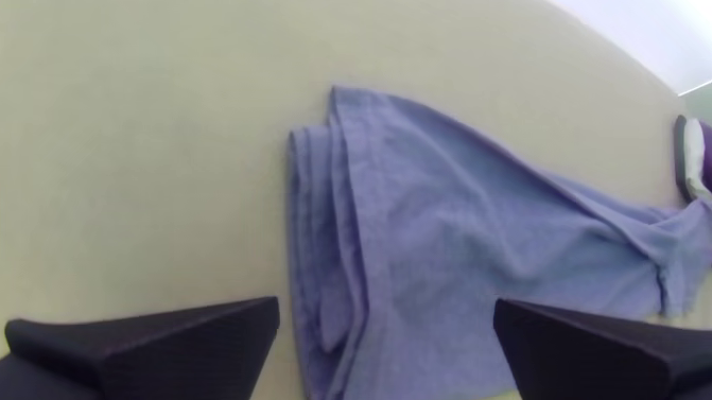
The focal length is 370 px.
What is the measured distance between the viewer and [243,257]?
0.568 ft

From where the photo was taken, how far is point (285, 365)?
16.7 cm

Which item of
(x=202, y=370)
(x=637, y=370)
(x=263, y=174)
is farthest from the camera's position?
(x=263, y=174)

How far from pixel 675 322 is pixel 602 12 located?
0.57 m

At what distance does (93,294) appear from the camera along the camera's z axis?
0.456 feet

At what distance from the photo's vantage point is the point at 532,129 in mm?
284

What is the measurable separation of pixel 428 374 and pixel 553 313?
13.8 centimetres

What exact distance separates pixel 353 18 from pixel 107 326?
24.1 cm

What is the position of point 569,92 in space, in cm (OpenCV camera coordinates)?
(22.4, -11.7, 33.0)

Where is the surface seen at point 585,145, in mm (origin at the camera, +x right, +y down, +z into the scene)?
(231, -58, 317)

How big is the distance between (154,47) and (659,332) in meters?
0.25

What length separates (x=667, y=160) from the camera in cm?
43.9

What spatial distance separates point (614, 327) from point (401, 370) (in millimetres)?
147

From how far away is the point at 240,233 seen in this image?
0.575 feet

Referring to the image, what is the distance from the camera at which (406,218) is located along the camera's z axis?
202 millimetres

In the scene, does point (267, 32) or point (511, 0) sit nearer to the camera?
point (267, 32)

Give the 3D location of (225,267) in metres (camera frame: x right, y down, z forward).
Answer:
(-0.064, 0.032, 0.169)

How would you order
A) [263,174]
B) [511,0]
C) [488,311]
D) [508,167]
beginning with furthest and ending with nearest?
[511,0] → [508,167] → [488,311] → [263,174]

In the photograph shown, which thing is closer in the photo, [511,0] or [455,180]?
[455,180]

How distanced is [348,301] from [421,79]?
160 mm

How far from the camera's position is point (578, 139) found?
1.032ft

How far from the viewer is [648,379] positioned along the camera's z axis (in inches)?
1.59

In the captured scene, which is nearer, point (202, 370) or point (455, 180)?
point (202, 370)
